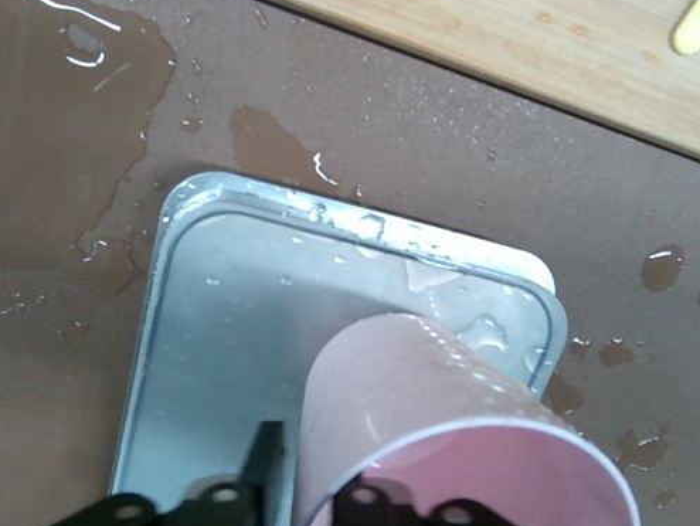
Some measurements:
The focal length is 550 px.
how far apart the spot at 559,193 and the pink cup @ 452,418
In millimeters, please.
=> 134 millimeters
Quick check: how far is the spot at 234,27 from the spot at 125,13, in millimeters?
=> 36 millimeters
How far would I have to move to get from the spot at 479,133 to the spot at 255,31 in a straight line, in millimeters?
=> 89 millimeters
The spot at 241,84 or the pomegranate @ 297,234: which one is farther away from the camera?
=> No pomegranate in view, so I can't say.
